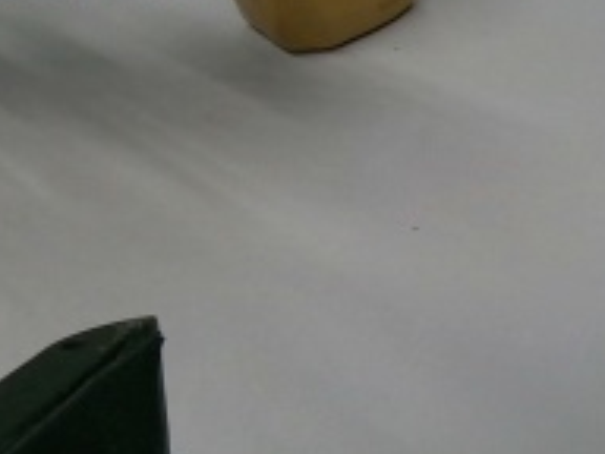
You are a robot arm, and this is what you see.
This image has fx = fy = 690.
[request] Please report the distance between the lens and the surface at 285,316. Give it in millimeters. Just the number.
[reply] 206
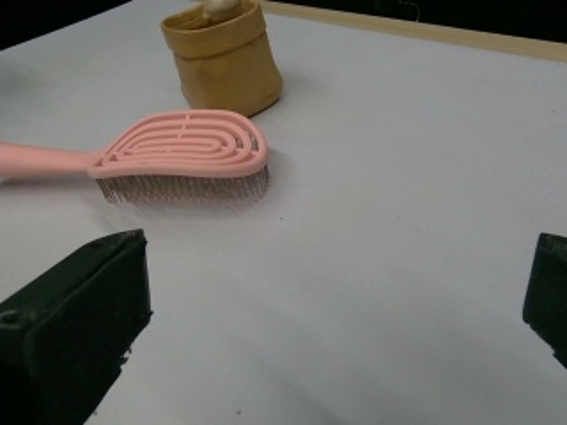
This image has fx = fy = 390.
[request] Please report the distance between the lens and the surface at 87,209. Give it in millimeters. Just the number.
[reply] 270
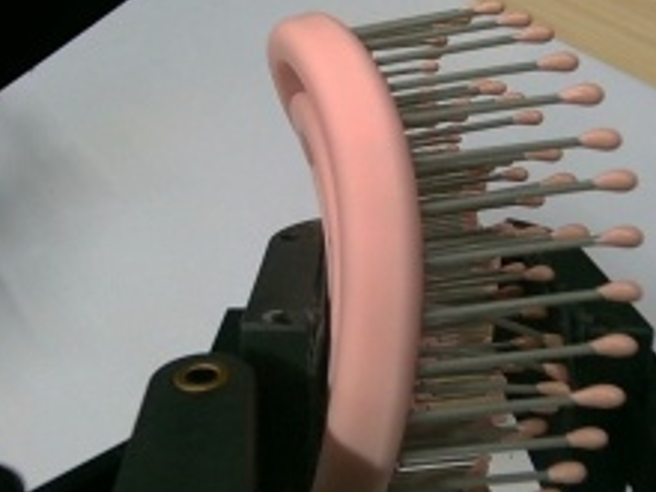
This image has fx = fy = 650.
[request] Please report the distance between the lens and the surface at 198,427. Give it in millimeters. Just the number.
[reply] 63
